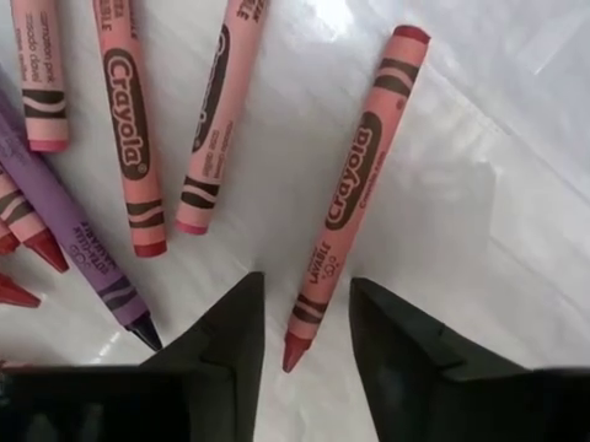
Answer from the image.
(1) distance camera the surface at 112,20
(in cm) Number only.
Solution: 8.6
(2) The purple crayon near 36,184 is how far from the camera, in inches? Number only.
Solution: 3.6
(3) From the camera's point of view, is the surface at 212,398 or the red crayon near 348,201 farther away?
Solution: red crayon near 348,201
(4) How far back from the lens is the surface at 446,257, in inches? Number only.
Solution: 4.2
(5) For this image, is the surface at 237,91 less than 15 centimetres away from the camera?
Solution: yes
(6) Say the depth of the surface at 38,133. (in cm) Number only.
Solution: 8.9
